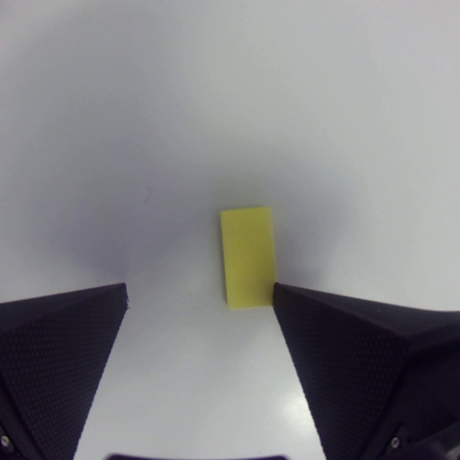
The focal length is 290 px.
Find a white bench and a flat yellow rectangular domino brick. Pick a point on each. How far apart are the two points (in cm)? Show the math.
White bench: pixel (190, 128), depth ≈ 13.0 cm
Flat yellow rectangular domino brick: pixel (248, 255), depth ≈ 11.7 cm
Offset in the image plane ≈ 6.1 cm
Depth offset = 13.0 - 11.7 = 1.3 cm
Distance = sqrt(offset in the image plane^2 + depth offset^2) = sqrt(6.1^2 + 1.3^2) = 6.2 cm
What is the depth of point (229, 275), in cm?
11.8
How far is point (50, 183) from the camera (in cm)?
13.8
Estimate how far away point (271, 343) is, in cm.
11.8
